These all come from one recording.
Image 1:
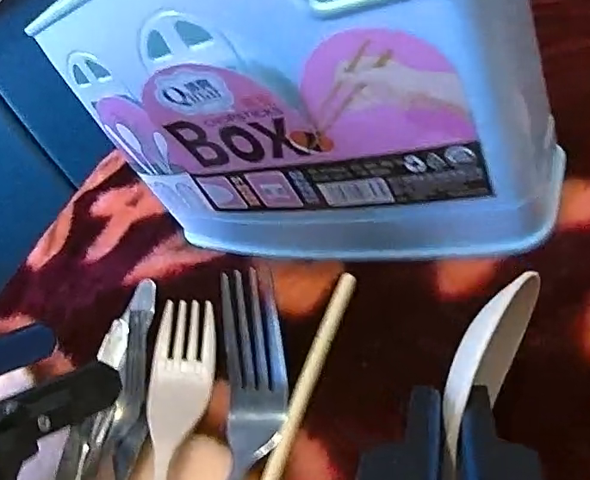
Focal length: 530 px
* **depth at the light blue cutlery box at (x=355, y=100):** 5.9 inches.
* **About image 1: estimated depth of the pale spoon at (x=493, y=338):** 5.1 inches.
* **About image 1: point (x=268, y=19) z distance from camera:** 5.5 inches.
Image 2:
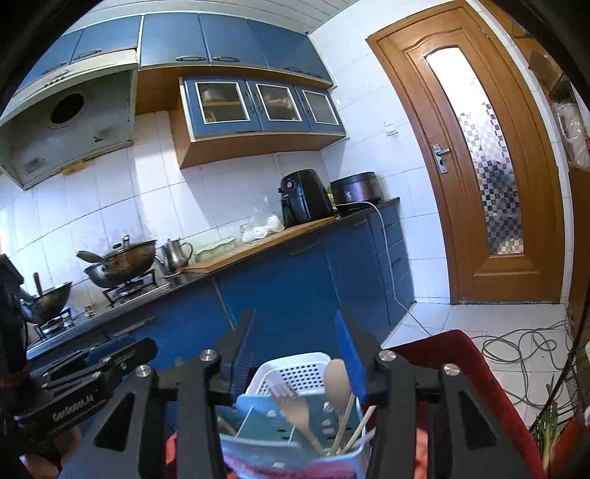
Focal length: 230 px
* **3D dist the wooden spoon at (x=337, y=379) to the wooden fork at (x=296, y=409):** 2.0 inches.
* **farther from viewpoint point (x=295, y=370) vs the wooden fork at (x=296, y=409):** Point (x=295, y=370).
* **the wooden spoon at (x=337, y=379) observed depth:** 7.1 inches.
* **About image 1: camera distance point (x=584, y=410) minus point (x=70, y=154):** -21.4 inches.
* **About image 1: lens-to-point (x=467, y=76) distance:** 5.2 inches.
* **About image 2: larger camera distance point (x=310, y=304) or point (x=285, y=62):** Point (x=285, y=62).
